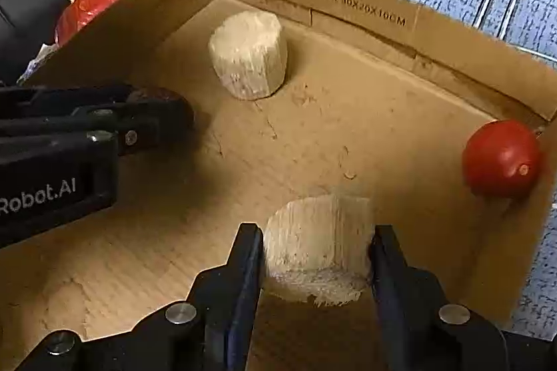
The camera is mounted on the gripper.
If the tomato near (502,160) were knocked directly away from the pale chunk, would it slide toward the right or left edge of the picture?

right

Poking the tomato near (502,160) so it drifts away from the pale chunk: right or left side, as the camera sees it?

left

